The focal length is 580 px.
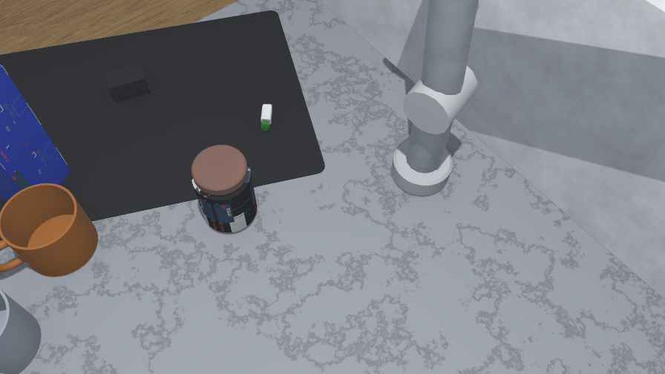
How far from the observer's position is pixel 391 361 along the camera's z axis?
2.278 ft

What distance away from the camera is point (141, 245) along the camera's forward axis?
76.9 centimetres

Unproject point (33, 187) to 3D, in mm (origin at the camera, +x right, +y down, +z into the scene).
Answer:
(-370, 0, 719)

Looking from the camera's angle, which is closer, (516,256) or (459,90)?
(459,90)

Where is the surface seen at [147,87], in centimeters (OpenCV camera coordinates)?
(-28.4, -15.3, 89.2)

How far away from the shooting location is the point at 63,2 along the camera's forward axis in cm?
197.4

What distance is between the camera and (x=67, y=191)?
71.7 centimetres

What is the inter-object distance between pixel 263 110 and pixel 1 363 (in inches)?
18.44

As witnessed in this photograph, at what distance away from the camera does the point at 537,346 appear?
707 millimetres

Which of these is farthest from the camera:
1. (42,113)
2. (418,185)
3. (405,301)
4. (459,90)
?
(42,113)

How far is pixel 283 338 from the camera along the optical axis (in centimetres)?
70.6

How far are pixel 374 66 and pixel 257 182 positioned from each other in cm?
28.6

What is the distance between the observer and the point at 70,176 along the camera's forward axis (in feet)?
2.69

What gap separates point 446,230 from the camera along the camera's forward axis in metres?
0.79

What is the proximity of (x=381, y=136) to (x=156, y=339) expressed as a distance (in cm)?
42.2

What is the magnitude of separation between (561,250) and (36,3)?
190.7 centimetres

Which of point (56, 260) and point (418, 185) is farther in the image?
point (418, 185)
